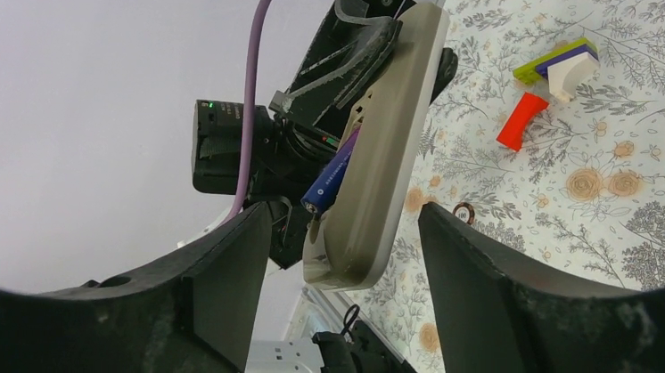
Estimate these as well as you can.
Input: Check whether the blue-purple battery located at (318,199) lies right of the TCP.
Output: no
